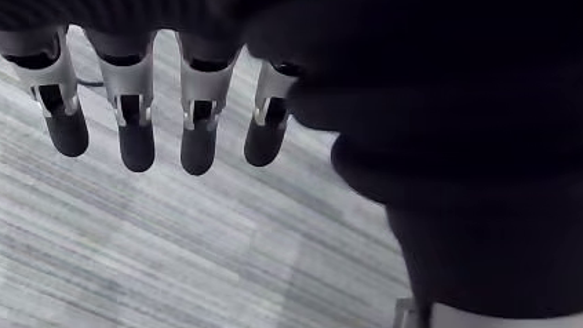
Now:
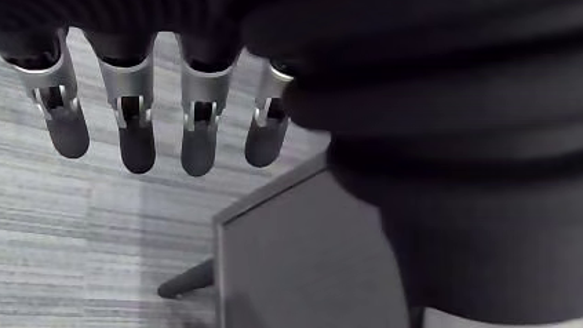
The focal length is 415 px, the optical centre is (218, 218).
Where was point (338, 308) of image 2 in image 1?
out of view
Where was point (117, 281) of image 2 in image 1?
[255, 323]
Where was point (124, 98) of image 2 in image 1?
on the gripper
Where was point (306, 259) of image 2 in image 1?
out of view
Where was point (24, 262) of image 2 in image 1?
[183, 278]
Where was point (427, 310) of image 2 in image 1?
on the gripper
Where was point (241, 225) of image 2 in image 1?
hidden
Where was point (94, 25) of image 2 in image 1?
on the gripper
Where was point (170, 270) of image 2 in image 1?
out of view
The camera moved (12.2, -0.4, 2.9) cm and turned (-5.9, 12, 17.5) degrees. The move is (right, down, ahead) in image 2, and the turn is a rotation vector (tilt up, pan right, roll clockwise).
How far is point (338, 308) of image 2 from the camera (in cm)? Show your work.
Same point in image 1: out of view, so can't triangulate
Depth ~ 30.3 cm
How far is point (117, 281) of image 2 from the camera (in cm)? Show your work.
Same point in image 1: (255, 323)
Lens distortion: small
Without the rotation = (255, 323) rotated by (5.9, -12, -17.5) degrees = (192, 276)
Disparity in x = 192 - 117 = 75 px
Pixels from centre = 192 - 218 = -26 px
Depth = (focal length * move right - pixels from centre * move ahead) / disparity = (415 * 12.2 - (-26) * 2.9) / 75 = (5063 - (-75.4)) / 75 = 5138.4 / 75 = 68.5 cm
